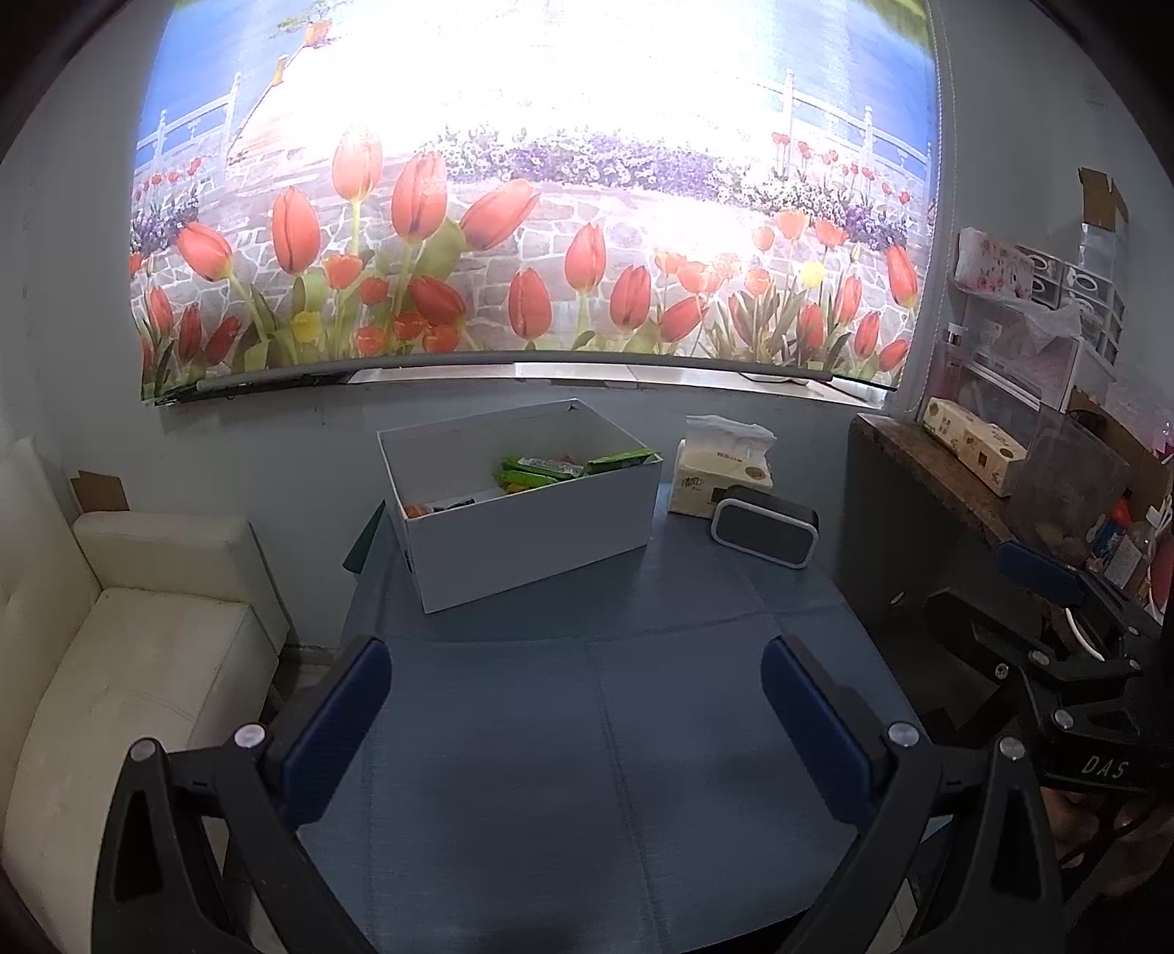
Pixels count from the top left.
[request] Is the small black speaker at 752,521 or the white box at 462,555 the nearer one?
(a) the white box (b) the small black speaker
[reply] a
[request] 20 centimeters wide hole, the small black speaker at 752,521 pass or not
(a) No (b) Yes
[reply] b
